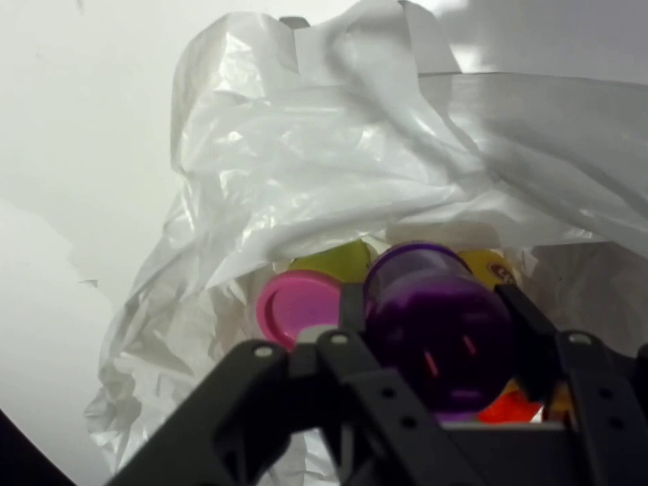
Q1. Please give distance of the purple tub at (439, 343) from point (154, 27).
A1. 19.2 centimeters or so.

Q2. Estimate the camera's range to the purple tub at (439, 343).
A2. The camera is 13.9 centimeters from the purple tub at (439, 343).

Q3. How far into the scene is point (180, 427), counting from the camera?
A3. Roughly 9.3 centimeters from the viewpoint.

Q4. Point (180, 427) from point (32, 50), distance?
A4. About 24.0 centimeters, straight-line.

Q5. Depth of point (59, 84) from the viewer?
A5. That's 26.1 centimeters.

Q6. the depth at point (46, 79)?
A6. The depth is 26.1 centimeters.

